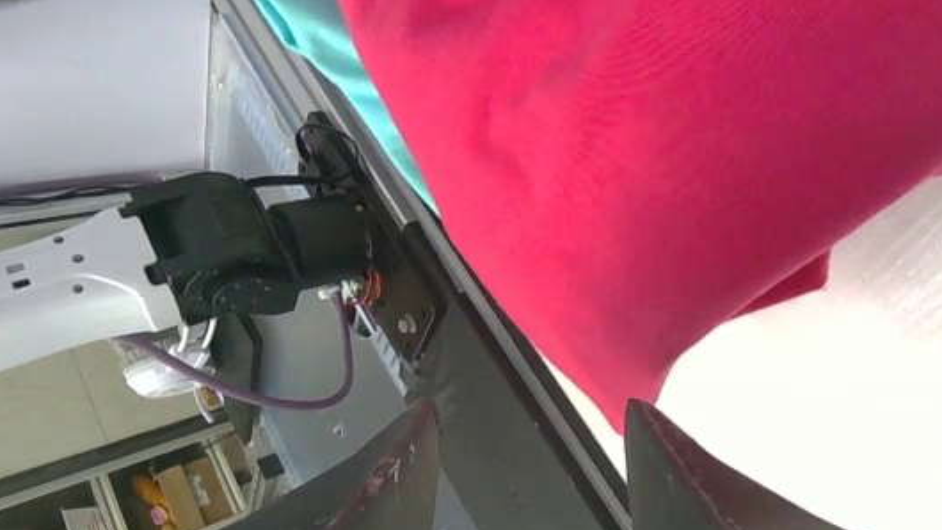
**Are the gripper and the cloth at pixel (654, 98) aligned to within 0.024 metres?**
No

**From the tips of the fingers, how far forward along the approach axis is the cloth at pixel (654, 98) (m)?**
About 0.047 metres

